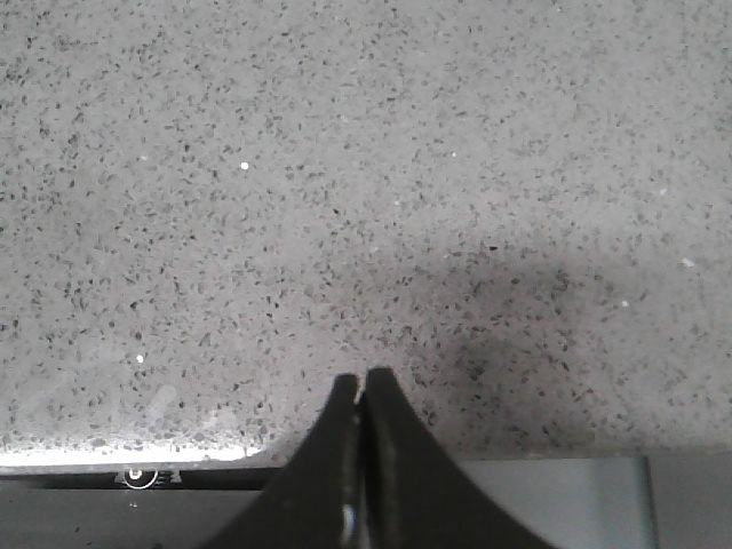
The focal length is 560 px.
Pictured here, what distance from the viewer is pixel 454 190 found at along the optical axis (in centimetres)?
21.7

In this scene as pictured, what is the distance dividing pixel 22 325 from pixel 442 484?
0.180m

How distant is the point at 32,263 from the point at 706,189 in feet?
0.834

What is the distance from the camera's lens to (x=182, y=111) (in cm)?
21.9

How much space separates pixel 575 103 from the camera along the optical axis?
0.745 ft

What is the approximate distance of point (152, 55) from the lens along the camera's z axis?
0.733 feet

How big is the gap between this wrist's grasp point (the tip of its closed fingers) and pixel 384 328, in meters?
0.088

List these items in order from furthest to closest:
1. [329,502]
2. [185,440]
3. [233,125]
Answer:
[233,125] > [185,440] > [329,502]

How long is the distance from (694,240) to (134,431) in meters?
0.215

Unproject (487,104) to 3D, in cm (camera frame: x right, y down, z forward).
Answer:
(5.0, -6.2, 22.5)

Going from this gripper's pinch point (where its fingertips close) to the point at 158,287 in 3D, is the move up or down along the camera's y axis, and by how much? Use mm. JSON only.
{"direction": "up", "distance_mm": 22}

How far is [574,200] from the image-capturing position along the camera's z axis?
218mm

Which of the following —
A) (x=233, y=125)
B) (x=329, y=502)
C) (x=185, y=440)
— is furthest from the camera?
(x=233, y=125)

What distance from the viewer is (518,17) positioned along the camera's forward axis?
0.770 ft

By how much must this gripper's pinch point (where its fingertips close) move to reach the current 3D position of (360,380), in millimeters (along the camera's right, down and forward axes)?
(-3, 8, 73)

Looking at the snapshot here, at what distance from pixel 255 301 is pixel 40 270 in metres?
0.077

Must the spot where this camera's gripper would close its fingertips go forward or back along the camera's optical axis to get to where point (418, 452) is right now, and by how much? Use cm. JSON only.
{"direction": "back", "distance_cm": 3.4}

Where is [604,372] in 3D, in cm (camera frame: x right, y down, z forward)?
(8.7, 4.0, 20.4)

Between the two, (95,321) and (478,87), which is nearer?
(95,321)

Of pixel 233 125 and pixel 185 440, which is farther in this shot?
pixel 233 125

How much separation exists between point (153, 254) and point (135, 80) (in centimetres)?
7.0

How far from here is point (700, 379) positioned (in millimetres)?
205

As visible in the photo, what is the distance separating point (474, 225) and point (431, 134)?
1.58 inches

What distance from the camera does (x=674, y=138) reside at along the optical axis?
0.225m

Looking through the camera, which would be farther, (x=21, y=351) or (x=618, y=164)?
(x=618, y=164)

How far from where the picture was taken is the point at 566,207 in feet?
0.712

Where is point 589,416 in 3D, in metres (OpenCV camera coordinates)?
(0.080, 0.055, 0.200)
